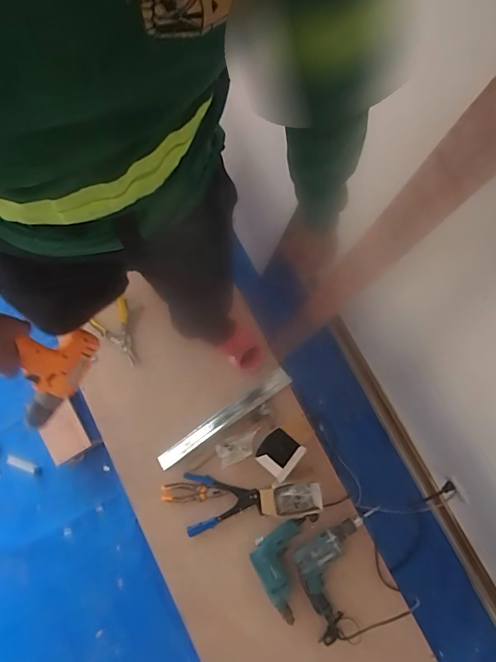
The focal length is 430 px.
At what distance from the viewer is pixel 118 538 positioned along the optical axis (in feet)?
6.16

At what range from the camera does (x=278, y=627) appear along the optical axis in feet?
3.91

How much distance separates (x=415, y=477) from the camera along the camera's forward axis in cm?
182.1

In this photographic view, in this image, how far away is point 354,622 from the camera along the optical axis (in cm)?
116.7

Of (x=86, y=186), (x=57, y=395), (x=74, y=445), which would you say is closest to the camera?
(x=86, y=186)

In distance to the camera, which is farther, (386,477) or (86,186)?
(386,477)

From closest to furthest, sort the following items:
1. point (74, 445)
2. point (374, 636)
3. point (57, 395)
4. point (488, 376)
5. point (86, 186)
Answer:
point (86, 186), point (57, 395), point (374, 636), point (488, 376), point (74, 445)

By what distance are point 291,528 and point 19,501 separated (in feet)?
4.21

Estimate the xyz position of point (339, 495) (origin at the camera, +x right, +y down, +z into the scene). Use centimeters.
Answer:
(26.8, 48.0, 124.5)

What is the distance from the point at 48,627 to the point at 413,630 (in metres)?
1.46

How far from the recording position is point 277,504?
47.07 inches

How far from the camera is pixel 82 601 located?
1.79 meters

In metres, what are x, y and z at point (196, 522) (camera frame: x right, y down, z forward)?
(-0.151, 0.563, 1.254)

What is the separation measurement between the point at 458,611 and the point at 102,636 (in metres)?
1.44

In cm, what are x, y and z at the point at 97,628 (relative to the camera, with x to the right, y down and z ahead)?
(-62.1, 122.6, 175.9)

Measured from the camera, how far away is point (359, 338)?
1.92 m

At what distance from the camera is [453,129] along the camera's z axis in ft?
2.18

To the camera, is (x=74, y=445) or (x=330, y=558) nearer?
(x=330, y=558)

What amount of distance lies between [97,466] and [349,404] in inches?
46.29

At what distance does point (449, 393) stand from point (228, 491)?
91.0cm

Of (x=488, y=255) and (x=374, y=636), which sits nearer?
(x=374, y=636)

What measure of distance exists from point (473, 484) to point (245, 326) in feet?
3.31

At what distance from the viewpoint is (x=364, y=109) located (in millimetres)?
515
